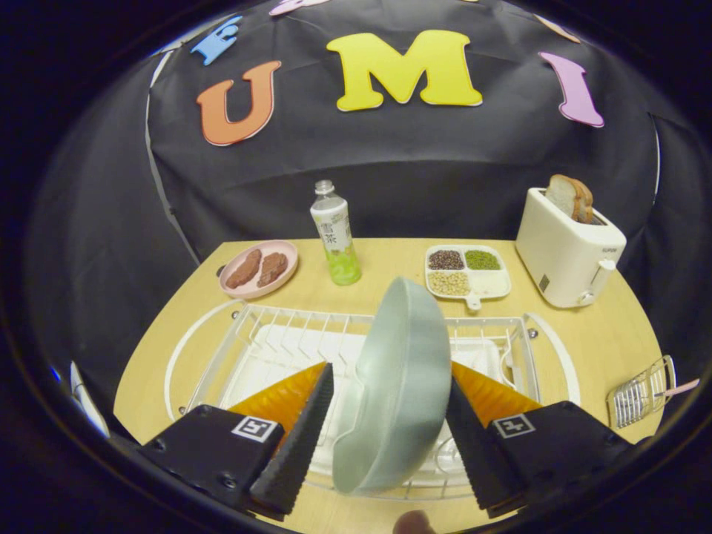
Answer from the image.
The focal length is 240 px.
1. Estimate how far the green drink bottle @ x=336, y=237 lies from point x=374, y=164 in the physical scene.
10.7 inches or so.
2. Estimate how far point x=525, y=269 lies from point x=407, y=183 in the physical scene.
14.3 inches or so.
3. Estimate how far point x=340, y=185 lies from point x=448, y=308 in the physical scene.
17.1 inches or so.
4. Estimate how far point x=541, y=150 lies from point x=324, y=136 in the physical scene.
21.5 inches or so.
